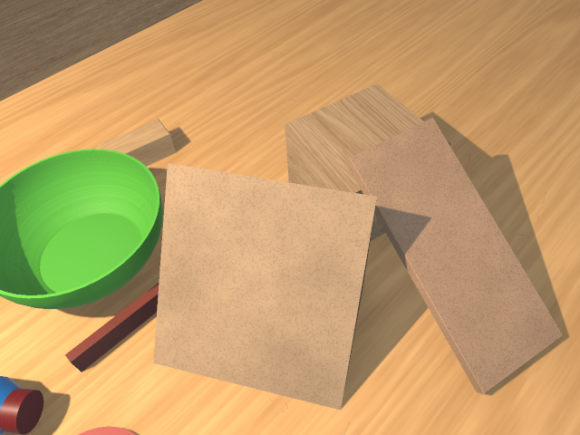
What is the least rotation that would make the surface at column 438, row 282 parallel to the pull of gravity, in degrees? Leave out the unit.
61
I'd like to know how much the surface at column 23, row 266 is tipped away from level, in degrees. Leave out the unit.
47
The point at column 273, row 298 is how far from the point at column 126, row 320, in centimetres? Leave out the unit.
12.9
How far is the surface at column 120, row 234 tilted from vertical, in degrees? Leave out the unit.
90
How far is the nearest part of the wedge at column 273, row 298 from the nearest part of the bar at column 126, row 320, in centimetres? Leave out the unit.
0.9
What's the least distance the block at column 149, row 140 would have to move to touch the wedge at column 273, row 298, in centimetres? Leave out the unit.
14.3
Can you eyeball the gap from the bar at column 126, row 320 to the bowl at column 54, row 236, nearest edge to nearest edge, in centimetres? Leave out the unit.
1.6
